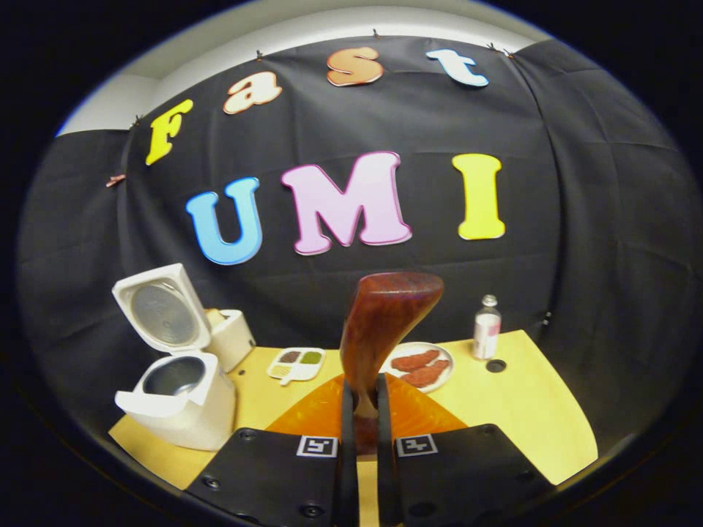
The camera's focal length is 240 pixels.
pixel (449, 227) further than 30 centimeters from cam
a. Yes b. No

a

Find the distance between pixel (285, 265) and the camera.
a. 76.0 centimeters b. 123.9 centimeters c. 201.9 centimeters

a

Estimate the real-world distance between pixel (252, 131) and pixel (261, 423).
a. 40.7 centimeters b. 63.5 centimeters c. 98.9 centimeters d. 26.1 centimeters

c

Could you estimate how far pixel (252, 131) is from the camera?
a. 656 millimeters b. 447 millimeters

a

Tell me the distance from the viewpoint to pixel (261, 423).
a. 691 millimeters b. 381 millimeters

b

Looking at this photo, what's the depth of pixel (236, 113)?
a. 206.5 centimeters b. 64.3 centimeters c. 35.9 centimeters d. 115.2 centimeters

b

